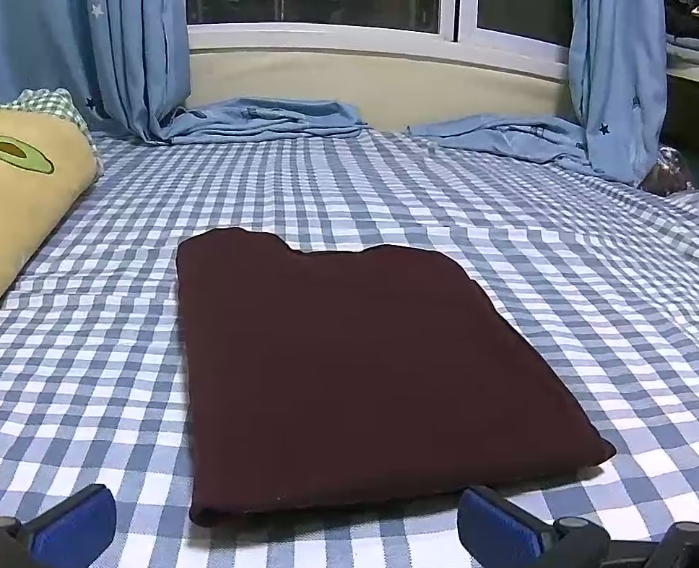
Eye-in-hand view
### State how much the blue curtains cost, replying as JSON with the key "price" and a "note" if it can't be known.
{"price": null, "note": "The photo doesn't show what the curtains cost."}

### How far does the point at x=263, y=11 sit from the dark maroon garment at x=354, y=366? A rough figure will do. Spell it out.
One hundred forty-one centimetres

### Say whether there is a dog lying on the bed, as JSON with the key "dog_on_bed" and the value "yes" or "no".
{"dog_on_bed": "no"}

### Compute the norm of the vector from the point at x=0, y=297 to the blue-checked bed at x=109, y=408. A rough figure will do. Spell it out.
Twenty-five centimetres

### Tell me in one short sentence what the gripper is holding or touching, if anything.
The gripper isn't holding anything.

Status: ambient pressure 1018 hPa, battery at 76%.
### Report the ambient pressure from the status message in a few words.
1018 hPa

